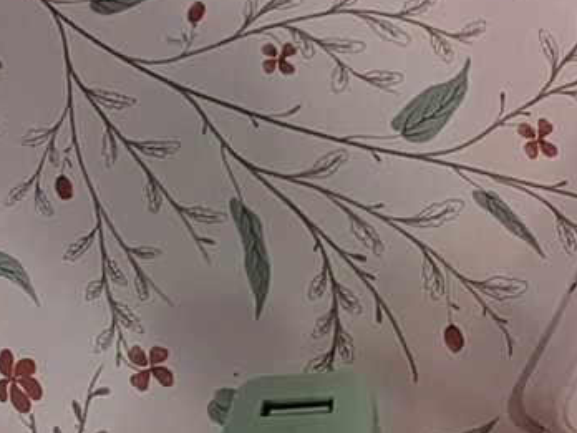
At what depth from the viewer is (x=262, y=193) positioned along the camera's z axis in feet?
0.55

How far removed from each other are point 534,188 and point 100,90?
0.14m

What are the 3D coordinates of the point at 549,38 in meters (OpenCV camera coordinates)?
(0.089, -0.061, 0.174)

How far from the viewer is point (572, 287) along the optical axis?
16.2 cm

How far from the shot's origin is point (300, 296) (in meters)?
0.16

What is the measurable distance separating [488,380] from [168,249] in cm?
10.4

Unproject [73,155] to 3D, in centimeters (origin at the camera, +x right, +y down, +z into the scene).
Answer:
(-6.9, -2.0, 17.2)

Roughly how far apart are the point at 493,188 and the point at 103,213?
0.12 meters

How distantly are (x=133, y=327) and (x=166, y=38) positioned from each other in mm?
93

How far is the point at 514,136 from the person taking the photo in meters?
0.17

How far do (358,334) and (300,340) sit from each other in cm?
1.7

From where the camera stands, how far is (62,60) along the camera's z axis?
0.18 meters

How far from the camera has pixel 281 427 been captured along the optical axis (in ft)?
0.28

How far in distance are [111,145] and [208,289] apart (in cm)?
5.5

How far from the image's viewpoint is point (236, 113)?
0.17m

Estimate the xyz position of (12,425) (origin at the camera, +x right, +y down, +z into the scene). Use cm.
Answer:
(-8.9, 6.7, 16.0)

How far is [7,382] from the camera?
6.38 inches

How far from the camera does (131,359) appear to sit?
0.533ft
